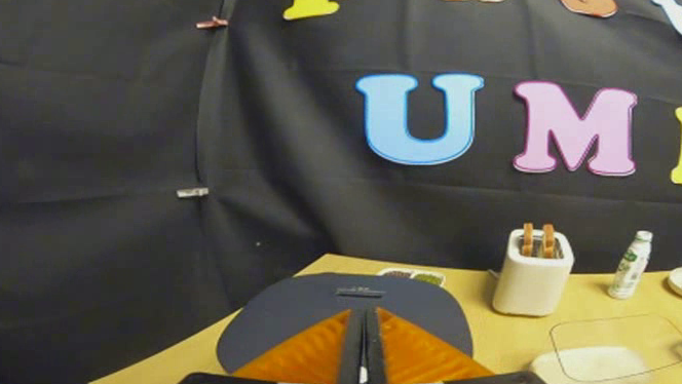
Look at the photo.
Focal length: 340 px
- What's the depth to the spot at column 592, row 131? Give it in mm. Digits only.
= 662
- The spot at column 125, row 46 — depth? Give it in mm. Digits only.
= 717
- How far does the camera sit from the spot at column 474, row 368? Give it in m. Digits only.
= 0.086
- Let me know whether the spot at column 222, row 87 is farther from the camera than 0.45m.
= yes
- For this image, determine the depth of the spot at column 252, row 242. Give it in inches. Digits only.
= 42.1
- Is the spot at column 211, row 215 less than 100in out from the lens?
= yes
